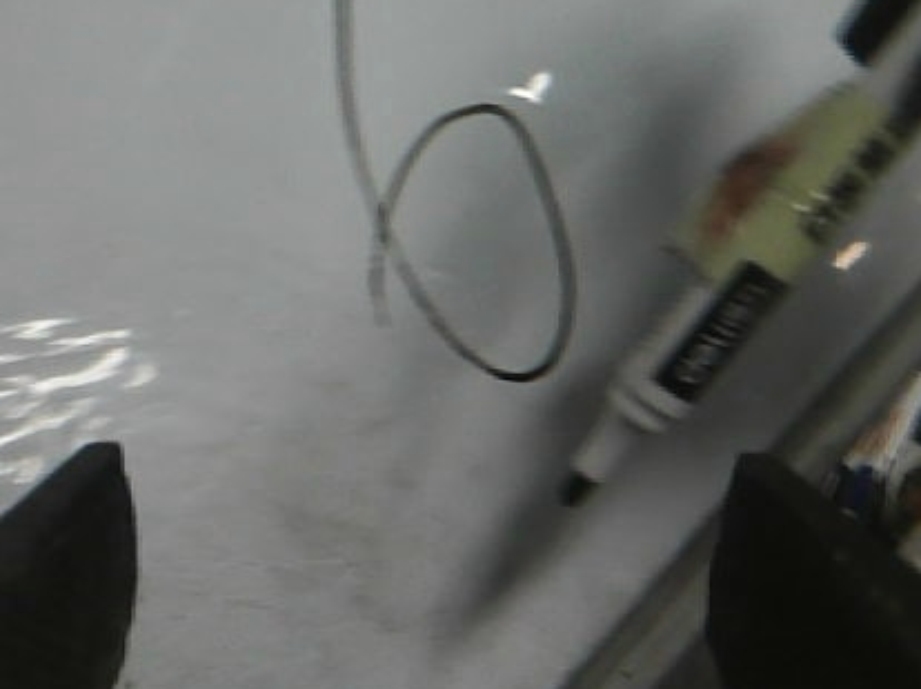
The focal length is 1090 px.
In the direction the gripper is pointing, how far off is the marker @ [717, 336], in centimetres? 8.2
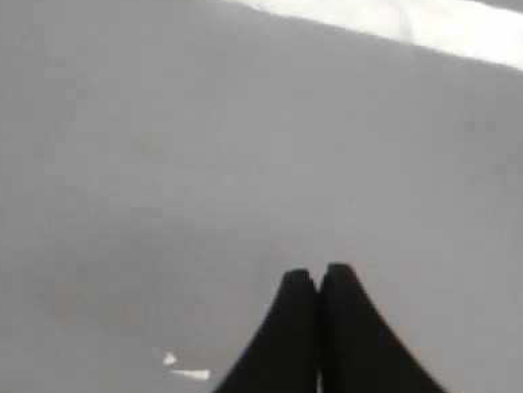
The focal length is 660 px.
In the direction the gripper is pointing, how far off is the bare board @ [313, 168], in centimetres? 7.6
